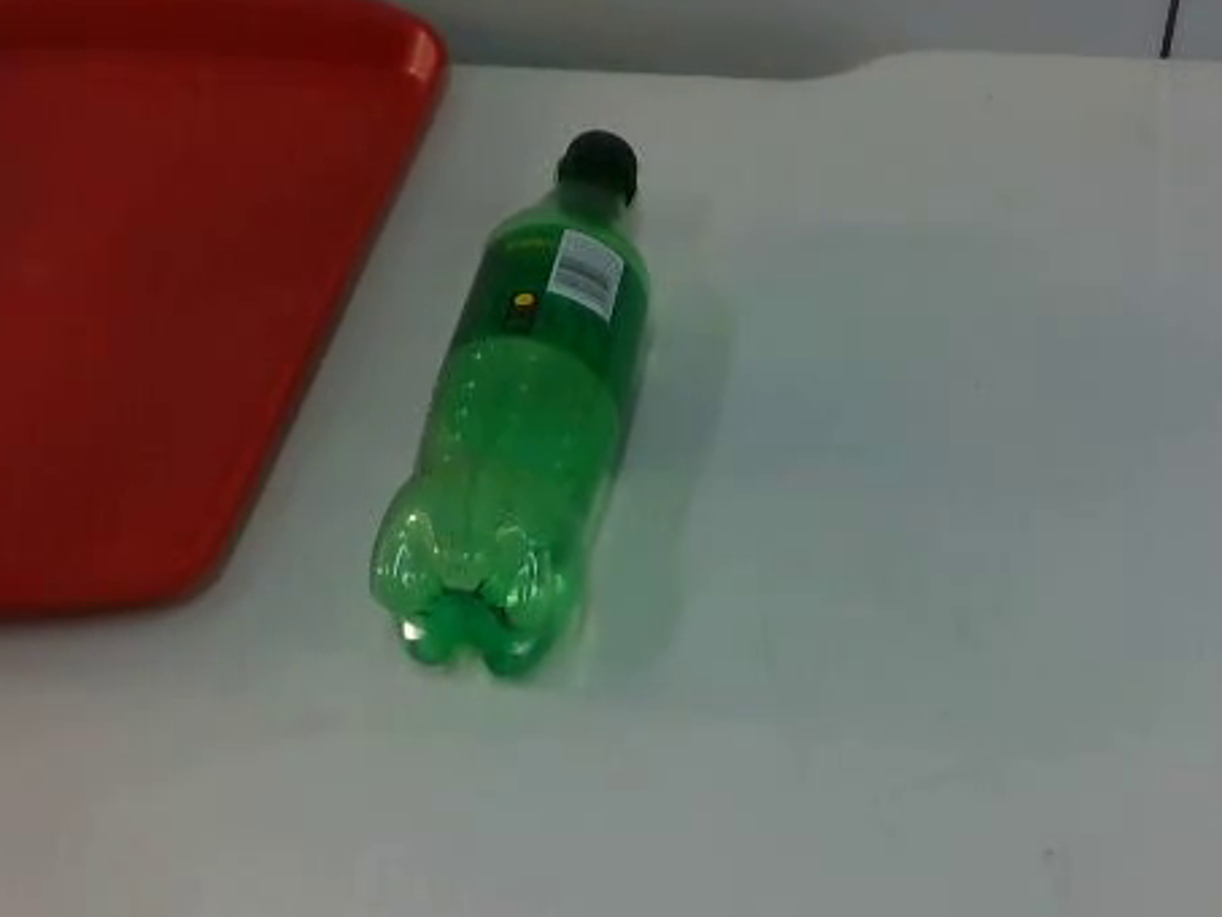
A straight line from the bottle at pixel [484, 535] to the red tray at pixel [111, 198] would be 0.30 meters long.
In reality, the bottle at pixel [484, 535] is 0.06 meters wide.
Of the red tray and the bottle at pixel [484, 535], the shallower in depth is the bottle.
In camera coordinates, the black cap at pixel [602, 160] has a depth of 0.62 meters.
